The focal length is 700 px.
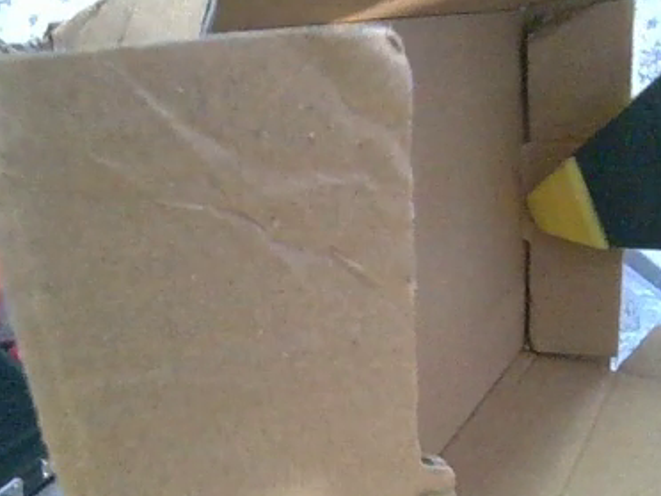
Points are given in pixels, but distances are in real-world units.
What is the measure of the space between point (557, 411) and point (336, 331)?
8.34 inches

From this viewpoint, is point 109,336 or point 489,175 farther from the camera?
point 489,175

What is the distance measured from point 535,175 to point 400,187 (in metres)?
0.216

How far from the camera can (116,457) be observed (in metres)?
0.064

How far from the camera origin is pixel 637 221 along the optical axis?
24.3 centimetres

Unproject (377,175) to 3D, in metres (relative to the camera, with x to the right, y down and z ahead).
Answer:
(0.005, -0.007, 0.071)

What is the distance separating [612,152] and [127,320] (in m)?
0.213

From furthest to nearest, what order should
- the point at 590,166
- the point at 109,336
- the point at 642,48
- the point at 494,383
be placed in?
the point at 642,48 → the point at 494,383 → the point at 590,166 → the point at 109,336

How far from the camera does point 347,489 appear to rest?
7.5cm

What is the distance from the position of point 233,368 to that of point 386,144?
27 mm

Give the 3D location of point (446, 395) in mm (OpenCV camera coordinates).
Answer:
(41, 52, 242)

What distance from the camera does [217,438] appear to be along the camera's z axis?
0.068 meters

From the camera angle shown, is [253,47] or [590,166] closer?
[253,47]

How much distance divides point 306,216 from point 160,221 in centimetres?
1.4

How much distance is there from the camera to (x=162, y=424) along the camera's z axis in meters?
0.066

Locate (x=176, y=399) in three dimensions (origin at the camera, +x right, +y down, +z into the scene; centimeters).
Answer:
(-1.5, 1.5, 6.6)

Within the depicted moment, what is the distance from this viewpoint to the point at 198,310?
0.066 metres

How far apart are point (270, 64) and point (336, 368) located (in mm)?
31

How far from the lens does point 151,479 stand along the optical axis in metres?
0.066

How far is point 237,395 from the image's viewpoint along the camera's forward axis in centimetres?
6.8

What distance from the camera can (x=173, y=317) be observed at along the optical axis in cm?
6.5

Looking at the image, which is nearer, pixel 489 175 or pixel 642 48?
pixel 489 175

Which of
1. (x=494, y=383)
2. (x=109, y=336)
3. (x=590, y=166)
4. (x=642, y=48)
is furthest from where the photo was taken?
(x=642, y=48)
